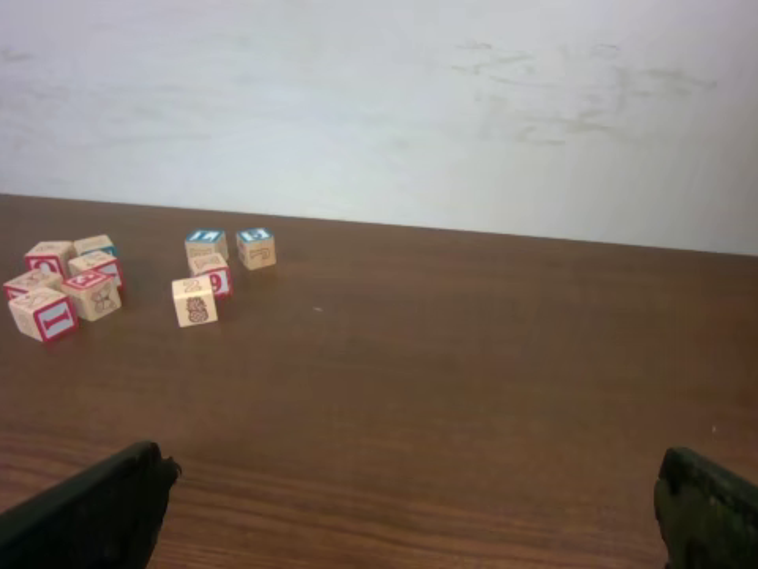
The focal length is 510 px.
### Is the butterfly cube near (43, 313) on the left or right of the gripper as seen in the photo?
Left

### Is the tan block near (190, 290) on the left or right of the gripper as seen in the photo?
Left

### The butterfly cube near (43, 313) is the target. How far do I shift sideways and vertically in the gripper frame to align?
Left by 0.285 m, down by 0.114 m

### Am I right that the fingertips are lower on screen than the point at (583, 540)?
No

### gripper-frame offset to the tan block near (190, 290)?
Left by 0.183 m, down by 0.109 m, forward by 0.308 m

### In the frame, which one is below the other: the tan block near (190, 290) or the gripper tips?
The gripper tips

